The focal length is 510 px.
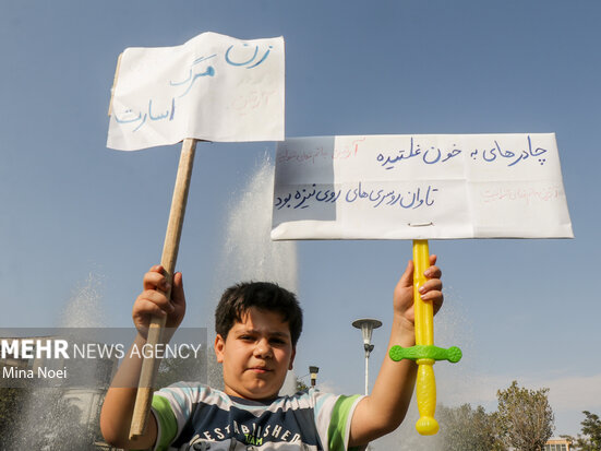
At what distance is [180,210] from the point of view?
93.5 inches

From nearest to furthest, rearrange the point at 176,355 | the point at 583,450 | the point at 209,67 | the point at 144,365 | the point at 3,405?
the point at 144,365 < the point at 209,67 < the point at 176,355 < the point at 3,405 < the point at 583,450

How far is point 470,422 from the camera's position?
2694 centimetres

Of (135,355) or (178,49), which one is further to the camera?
(178,49)

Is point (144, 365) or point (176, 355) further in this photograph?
point (176, 355)

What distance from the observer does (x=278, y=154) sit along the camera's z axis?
3085mm

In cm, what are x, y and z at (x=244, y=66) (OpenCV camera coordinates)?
(-33, -93, 300)

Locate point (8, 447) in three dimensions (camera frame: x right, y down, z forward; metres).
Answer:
(-14.78, 11.19, 25.94)

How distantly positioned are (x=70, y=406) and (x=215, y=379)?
42.4 ft

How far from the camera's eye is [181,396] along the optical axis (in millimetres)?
2533

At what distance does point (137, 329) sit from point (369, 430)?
3.98 feet

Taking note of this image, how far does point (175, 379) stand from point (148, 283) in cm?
2600

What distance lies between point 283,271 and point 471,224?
12.6 metres

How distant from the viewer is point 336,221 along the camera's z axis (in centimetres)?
289

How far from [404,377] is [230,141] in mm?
1528

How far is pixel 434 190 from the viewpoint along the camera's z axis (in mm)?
2928

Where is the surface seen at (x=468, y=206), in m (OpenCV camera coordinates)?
(0.95, -0.10, 2.89)

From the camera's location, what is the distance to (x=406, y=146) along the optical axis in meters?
3.02

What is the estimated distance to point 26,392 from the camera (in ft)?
91.7

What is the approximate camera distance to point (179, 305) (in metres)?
2.37

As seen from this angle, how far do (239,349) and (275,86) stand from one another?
1478 mm

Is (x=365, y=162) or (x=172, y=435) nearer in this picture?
(x=172, y=435)

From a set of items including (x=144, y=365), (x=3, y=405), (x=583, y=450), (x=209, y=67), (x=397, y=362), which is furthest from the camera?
(x=583, y=450)
